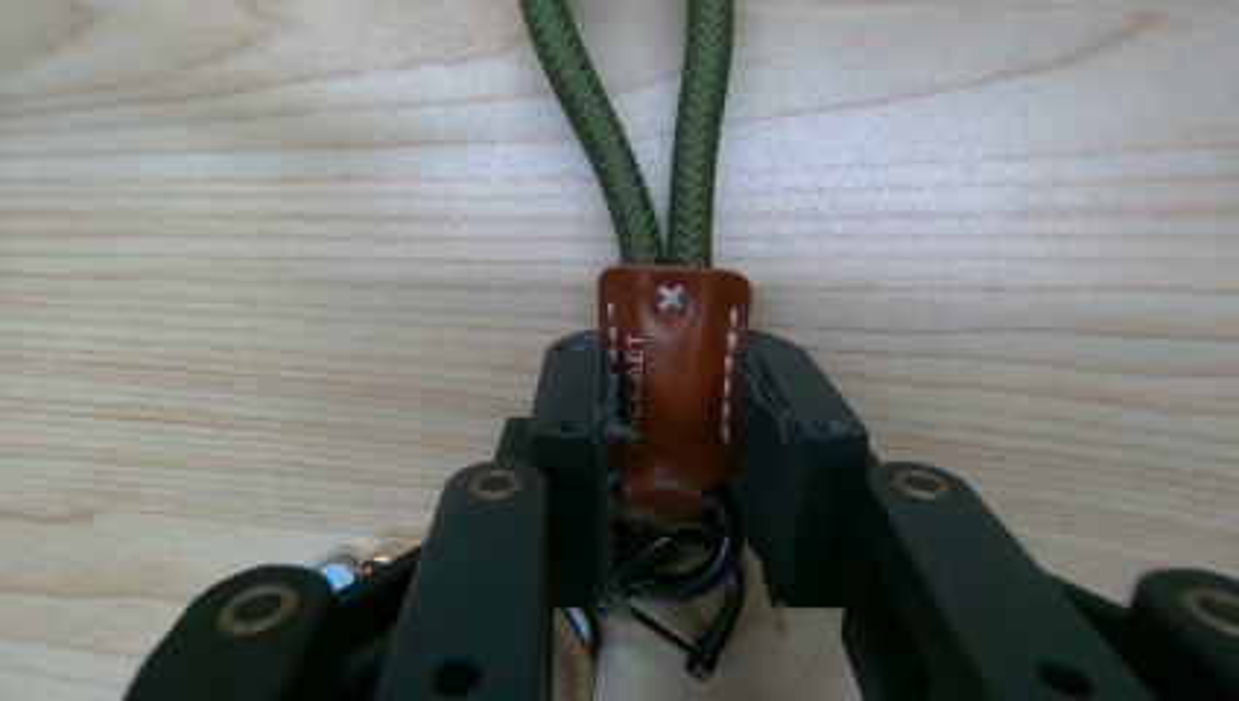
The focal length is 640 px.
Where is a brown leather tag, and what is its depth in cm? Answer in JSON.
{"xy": [673, 311], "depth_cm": 8.2}
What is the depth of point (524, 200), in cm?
11.1
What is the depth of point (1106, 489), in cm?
10.7
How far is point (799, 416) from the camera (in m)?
0.072
